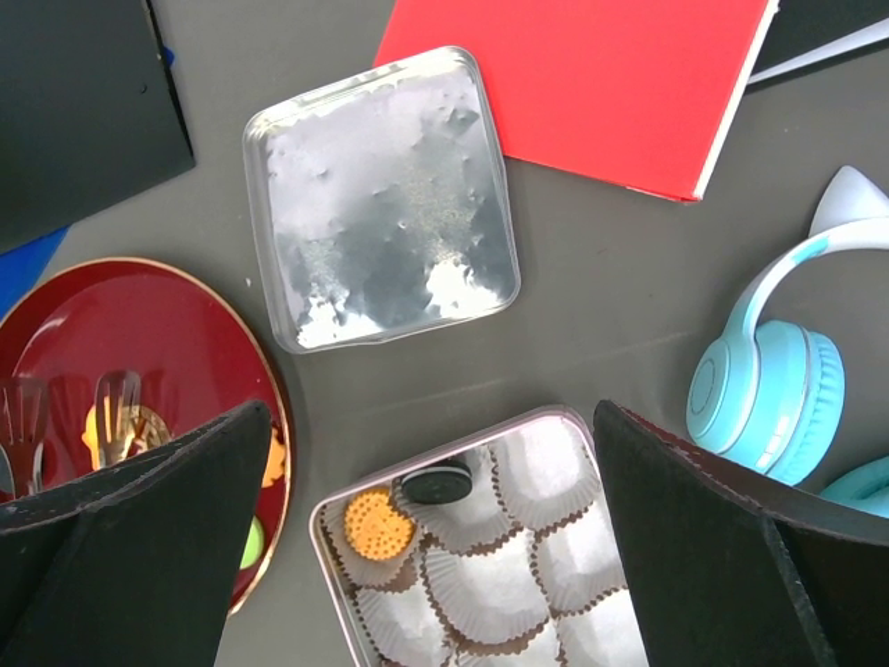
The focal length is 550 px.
To grasp the orange cookie @ (x=378, y=520), the jaws have to slide left.
Measured sideways from the fingers, the position of the red folder @ (x=597, y=84) is 3.9 inches right.
To be in line with the tin @ (x=334, y=555), the fingertips should slide 2.7 inches left.
The forward distance from the fingertips along the tool axis to the tin @ (x=334, y=555) is 1.6 inches.
